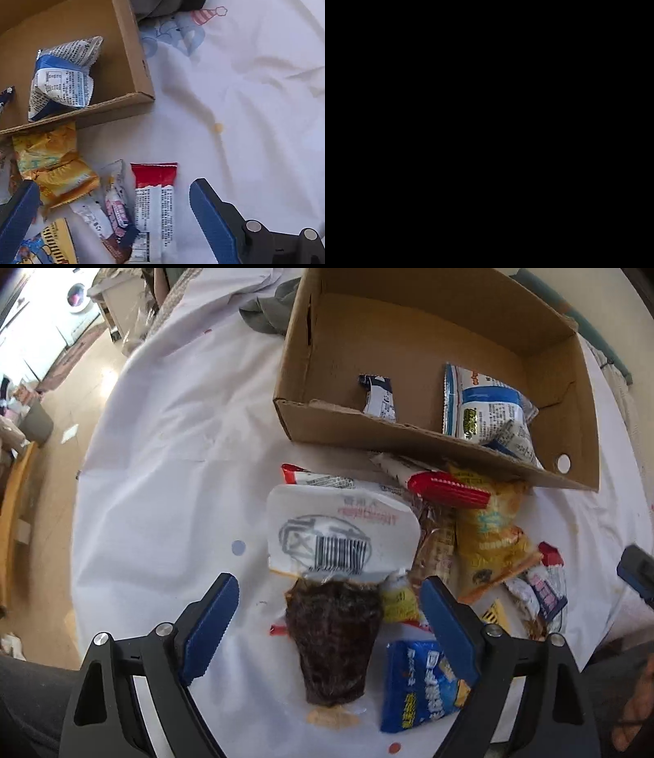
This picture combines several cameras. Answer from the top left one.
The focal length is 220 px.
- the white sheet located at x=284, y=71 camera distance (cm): 21
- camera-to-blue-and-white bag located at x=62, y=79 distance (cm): 20
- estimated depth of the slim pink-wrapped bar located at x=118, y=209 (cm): 18
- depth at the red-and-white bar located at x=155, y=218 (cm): 18
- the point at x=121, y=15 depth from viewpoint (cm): 16
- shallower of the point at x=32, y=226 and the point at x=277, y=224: point at x=277, y=224
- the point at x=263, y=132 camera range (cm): 20
